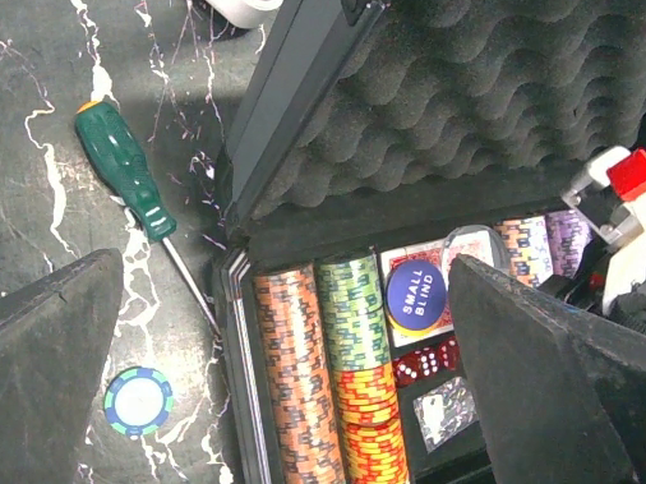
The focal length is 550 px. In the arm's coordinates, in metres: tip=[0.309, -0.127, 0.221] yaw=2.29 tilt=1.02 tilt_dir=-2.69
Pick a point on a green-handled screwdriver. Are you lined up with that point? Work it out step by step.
Green-handled screwdriver: pixel (124, 170)
Going straight down, the gripper lands at: (150, 254)
Offset right in the image ≈ -0.020 m
Offset up in the image ≈ 0.048 m
Image right, in the arm's axes = (cos(yaw), sin(yaw)) = (cos(2.29), sin(2.29)) = (-0.659, 0.752)
Image up, in the arm's axes = (-sin(yaw), cos(yaw)) = (-0.752, -0.659)
Move = offset right * image right + offset up * image up = -0.020 * (-0.659, 0.752) + 0.048 * (-0.752, -0.659) = (-0.023, -0.047) m
New position = tip + move = (0.309, -0.127) + (-0.023, -0.047) = (0.286, -0.174) m
Distance to move = sqrt((-0.023)^2 + (-0.047)^2) = 0.052 m
Lined up (within 0.02 m)? 0.052 >= 0.02, so no
